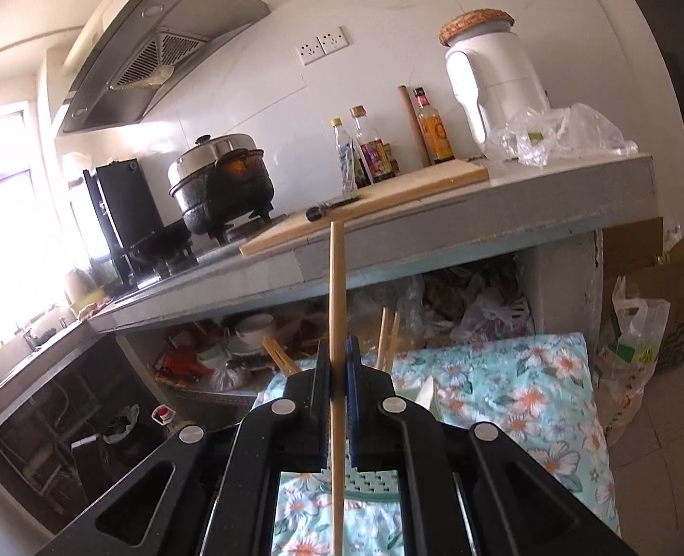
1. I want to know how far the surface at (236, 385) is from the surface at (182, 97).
Measured point to point, the surface at (236, 385) and the surface at (182, 97) are 118.9 cm apart.
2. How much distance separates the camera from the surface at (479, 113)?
The surface at (479, 113) appears at a camera distance of 52.9 cm.
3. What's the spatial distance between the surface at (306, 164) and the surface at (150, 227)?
The vector from the surface at (306, 164) to the surface at (150, 227) has a length of 85.3 cm.
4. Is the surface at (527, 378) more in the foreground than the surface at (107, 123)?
Yep.
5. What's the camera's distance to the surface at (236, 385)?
The surface at (236, 385) sits 87.7 cm from the camera.
